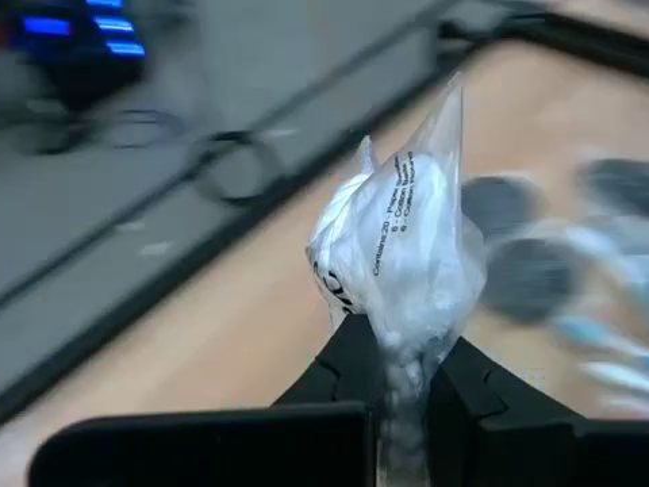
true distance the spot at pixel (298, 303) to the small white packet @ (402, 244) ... 1.0 ft
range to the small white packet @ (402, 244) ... 0.3 ft
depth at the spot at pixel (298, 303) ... 1.3 ft
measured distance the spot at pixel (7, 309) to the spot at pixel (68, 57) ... 4.1 ft
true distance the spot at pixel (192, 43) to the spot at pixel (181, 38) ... 0.4 ft
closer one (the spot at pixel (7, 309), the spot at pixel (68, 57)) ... the spot at pixel (7, 309)
